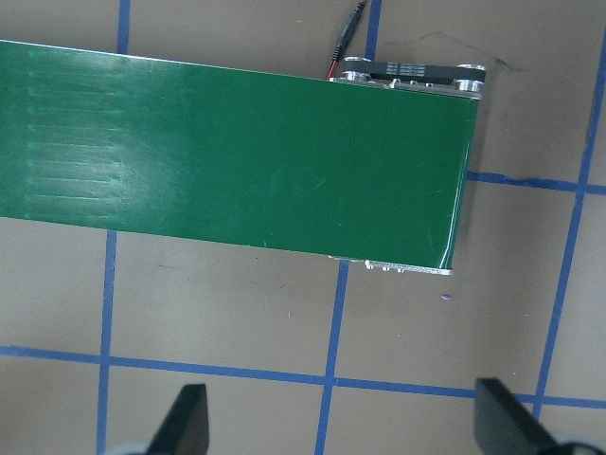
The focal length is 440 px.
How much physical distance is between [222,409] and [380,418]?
174 mm

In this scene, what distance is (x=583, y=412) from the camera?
0.490m

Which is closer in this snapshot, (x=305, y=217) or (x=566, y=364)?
(x=305, y=217)

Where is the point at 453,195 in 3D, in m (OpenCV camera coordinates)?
(0.128, -0.027, 0.384)

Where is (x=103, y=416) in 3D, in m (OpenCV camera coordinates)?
(-0.223, 0.208, 0.479)

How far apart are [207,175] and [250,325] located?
0.176 meters

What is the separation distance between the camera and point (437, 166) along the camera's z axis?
0.380 m

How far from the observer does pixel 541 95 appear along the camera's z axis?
437 mm

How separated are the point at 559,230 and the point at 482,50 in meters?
0.201

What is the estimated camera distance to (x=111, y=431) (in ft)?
1.581

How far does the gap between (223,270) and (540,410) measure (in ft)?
1.261

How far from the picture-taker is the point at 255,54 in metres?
0.425

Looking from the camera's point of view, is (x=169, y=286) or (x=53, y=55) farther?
(x=169, y=286)

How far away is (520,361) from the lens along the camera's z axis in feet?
1.572

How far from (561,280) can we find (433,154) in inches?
8.61

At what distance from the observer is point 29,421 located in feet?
1.569

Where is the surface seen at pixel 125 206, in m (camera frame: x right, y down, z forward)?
(-0.157, -0.018, 0.379)

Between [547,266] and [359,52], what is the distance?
0.973 ft

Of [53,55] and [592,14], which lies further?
[592,14]

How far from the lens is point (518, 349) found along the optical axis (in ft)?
1.565

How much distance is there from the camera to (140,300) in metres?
0.460
